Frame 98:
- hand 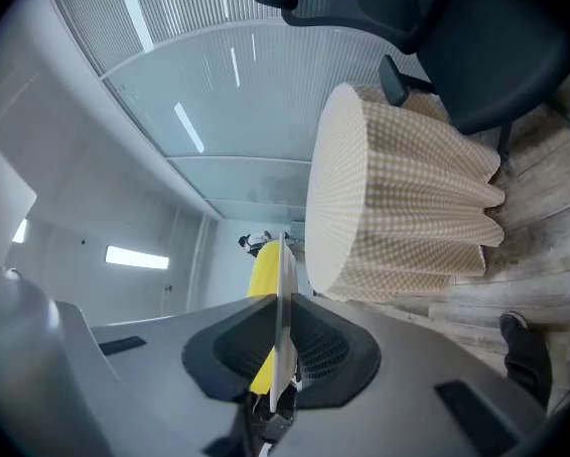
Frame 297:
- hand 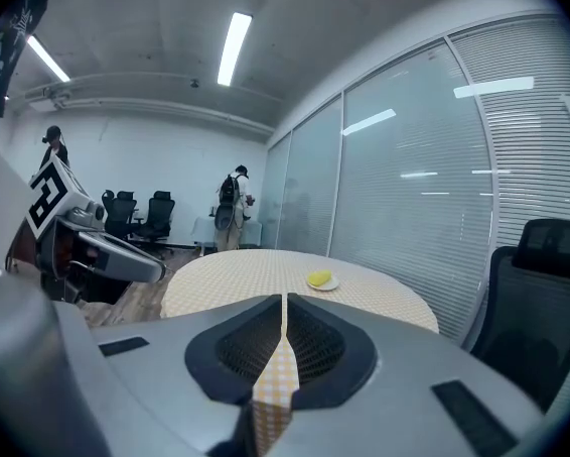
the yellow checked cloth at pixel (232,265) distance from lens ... 664 mm.
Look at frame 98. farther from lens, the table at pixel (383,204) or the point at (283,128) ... The point at (283,128).
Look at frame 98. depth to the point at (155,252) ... 2445 mm.
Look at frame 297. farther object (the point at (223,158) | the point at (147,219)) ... The point at (223,158).
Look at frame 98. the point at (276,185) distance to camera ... 1868 mm.
